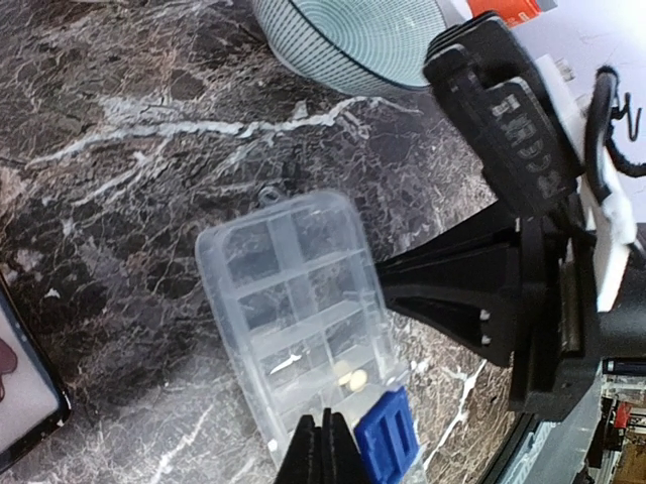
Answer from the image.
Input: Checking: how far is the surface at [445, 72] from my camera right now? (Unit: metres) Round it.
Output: Around 0.07 metres.
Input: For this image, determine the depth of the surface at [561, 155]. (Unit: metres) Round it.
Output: The camera is 0.07 metres from the surface at [561, 155].
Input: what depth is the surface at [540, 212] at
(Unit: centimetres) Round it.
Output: Close to 8 centimetres.
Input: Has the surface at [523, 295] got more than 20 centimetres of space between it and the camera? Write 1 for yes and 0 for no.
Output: 0
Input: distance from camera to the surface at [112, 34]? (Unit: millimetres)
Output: About 116 millimetres from the camera.
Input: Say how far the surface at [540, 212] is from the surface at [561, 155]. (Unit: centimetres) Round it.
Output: The distance is about 2 centimetres.
